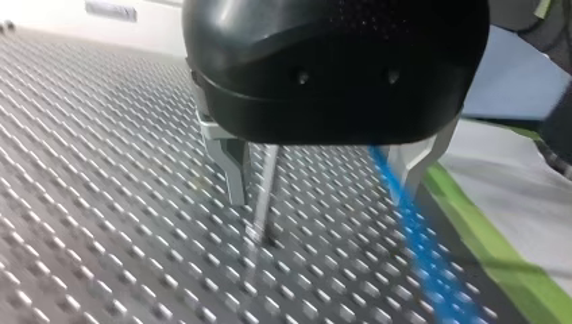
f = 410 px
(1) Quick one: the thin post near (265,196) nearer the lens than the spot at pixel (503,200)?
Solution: Yes.
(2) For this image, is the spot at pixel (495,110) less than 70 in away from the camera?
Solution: Yes.
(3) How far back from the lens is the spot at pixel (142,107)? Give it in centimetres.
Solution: About 42.1 cm.
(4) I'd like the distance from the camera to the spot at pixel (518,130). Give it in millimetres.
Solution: About 738 mm.
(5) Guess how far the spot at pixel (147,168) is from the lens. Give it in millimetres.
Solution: About 307 mm.
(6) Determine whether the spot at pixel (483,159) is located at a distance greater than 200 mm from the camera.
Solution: Yes.
